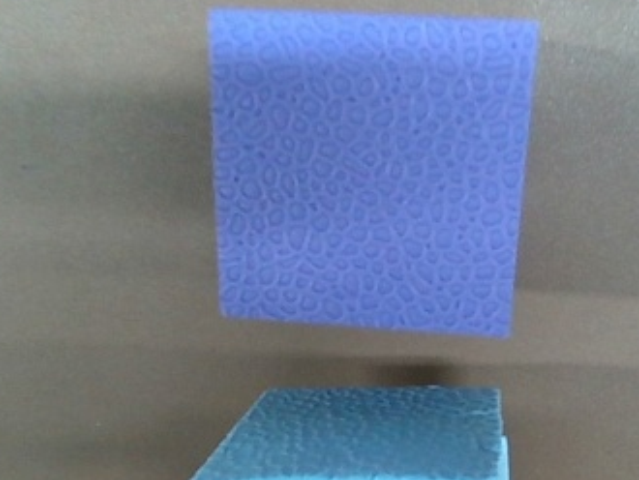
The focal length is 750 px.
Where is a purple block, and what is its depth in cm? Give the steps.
Pixel: (372, 134)
Edges: (361, 326), (374, 17)
Size in pixels = sqrt((374 - 361)**2 + (326 - 17)**2) = 309 px
Real size ~ 6.3 cm
Distance = focal length * real size / size in pixels = 750 * 6.3 / 309 = 15.3 cm
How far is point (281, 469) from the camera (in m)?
0.141
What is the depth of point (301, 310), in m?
0.166
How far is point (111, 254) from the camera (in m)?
0.222
